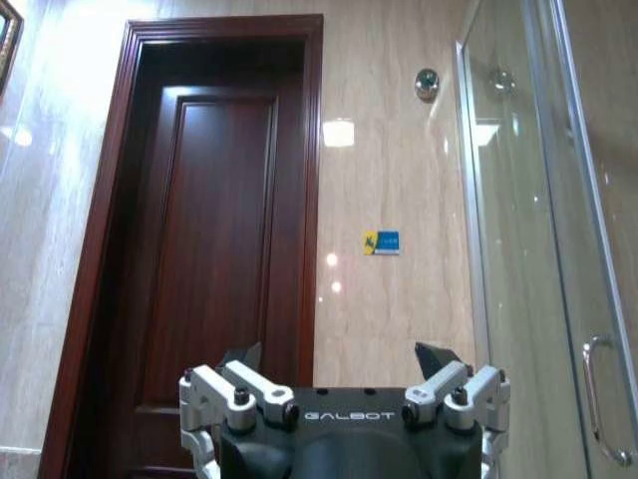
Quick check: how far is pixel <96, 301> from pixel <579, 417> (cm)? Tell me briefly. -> They're about 132.2 centimetres apart.
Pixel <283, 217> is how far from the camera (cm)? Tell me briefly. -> I'd estimate 121.0 centimetres.
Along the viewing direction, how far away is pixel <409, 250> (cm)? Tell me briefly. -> It's 105.6 centimetres away.
